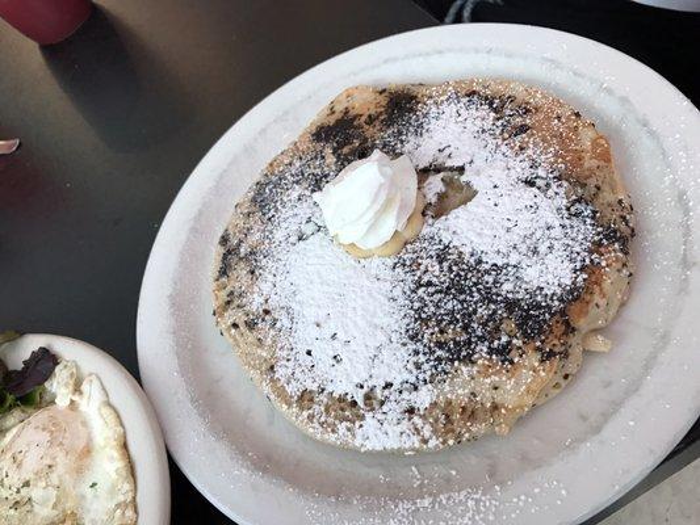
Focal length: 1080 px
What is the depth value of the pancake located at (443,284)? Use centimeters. Approx. 50.9 cm
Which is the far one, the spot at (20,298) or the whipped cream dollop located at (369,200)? The spot at (20,298)
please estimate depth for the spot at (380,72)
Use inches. Approx. 24.4 in
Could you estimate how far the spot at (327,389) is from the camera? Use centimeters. Approx. 50.8 cm
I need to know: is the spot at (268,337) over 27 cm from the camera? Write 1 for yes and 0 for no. 1
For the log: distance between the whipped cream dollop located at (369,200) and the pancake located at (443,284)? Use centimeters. Approx. 5.3 cm
